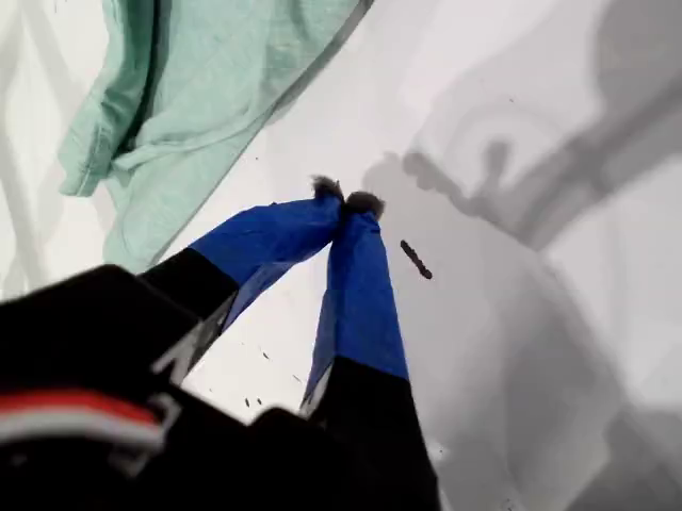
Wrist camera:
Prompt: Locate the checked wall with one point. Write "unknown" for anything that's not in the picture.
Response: unknown

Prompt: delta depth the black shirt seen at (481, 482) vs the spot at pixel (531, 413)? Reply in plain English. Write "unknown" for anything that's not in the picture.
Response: unknown

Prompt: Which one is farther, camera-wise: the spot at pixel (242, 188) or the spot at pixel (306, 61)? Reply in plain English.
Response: The farther one is the spot at pixel (242, 188).

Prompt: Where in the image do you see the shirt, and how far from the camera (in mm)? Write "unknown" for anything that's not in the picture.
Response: (204, 75), 236 mm

